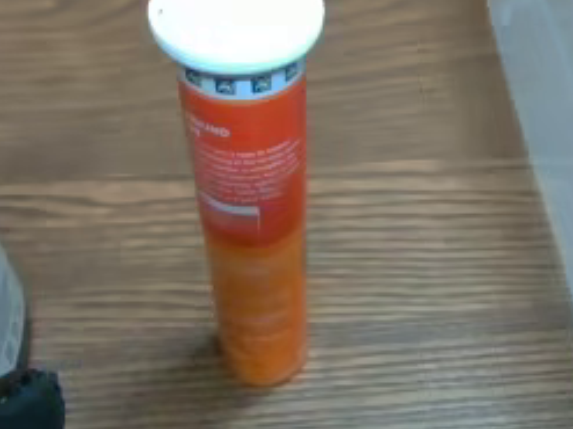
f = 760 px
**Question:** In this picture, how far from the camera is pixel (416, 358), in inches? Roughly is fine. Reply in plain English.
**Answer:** Pixel (416, 358) has a depth from the camera of 10in.

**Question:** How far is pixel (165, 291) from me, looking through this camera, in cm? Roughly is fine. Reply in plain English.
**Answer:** The depth of pixel (165, 291) is 27cm.

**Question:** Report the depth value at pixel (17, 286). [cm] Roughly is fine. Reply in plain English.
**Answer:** Pixel (17, 286) appears at a camera distance of 25cm.

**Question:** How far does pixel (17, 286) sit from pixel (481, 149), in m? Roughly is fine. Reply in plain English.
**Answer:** From pixel (481, 149) to pixel (17, 286) it is 0.18m.

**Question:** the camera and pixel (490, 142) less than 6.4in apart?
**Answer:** nope

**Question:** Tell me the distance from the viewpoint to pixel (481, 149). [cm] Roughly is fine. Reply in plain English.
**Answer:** Relative to the camera, pixel (481, 149) sits at a depth of 31cm.

